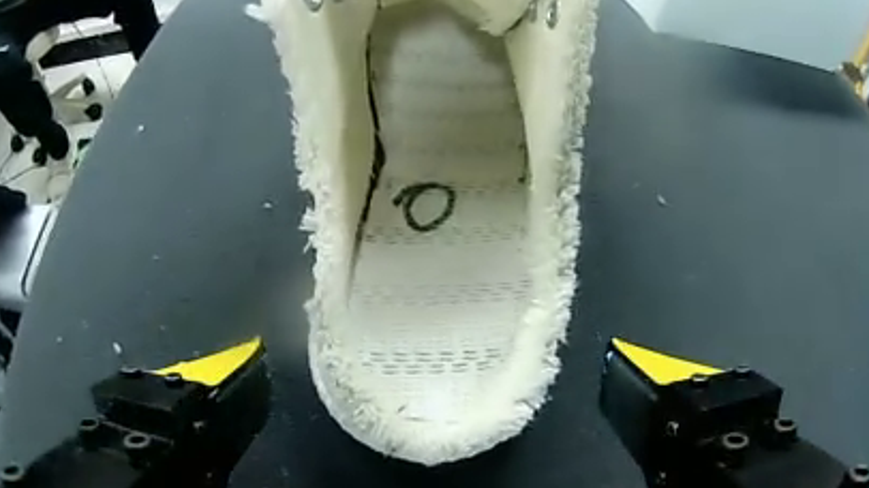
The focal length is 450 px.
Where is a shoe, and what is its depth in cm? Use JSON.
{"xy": [444, 155], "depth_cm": 19.6}
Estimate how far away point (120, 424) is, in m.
0.06
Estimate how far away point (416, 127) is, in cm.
20.5
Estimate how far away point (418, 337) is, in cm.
14.2
